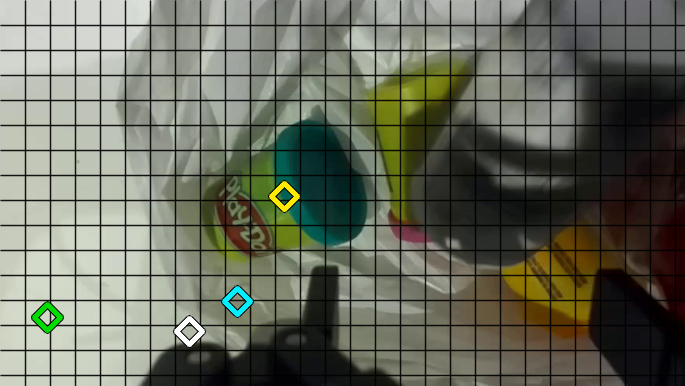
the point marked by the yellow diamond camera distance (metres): 0.21
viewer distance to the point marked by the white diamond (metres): 0.33
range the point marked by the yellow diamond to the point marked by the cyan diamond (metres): 0.06
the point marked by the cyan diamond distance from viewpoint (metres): 0.24
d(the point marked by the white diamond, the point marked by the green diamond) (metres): 0.09
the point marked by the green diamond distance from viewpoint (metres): 0.34
